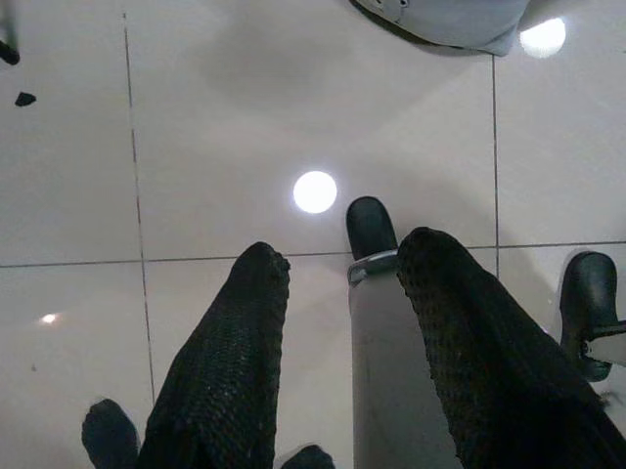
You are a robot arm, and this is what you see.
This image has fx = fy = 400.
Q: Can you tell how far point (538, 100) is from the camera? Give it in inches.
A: around 24.5 inches
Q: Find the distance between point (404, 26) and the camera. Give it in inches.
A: around 23.4 inches
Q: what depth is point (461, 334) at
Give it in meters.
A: around 0.069 meters
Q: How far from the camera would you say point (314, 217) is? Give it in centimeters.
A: around 64.4 centimeters
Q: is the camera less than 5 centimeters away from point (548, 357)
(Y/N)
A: N
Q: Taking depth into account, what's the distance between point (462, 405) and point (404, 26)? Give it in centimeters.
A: around 63.6 centimeters
